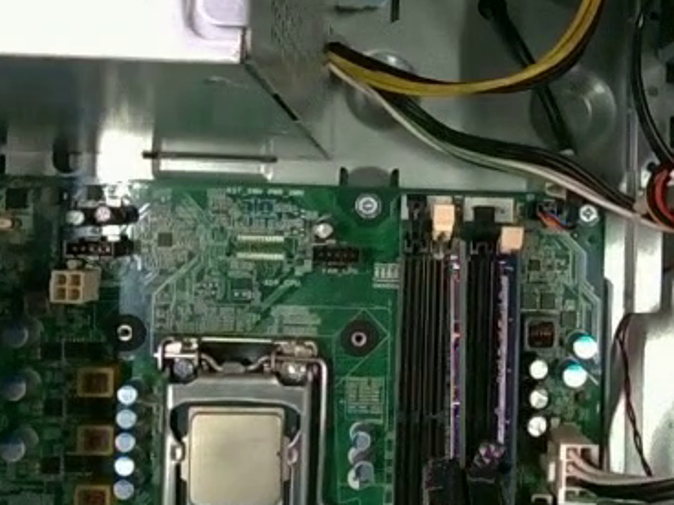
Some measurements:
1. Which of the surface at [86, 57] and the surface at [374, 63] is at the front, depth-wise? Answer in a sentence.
Of the surface at [374, 63] and the surface at [86, 57], the one nearer the lens is the surface at [86, 57].
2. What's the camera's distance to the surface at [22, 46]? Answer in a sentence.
The distance between the lens and the surface at [22, 46] is 9.9cm.
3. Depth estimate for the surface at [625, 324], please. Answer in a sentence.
The camera sees the surface at [625, 324] at a depth of 24.1cm.
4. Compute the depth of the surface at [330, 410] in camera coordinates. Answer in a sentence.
From the viewpoint of this photo, the surface at [330, 410] is 24.1cm away.
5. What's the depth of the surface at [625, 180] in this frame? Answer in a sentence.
The camera is separated from the surface at [625, 180] by 24.1cm.
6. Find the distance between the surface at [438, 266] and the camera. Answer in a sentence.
The camera sees the surface at [438, 266] at a depth of 23.2cm.
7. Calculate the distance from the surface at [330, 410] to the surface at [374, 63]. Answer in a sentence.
The surface at [330, 410] and the surface at [374, 63] are 11.2cm apart.
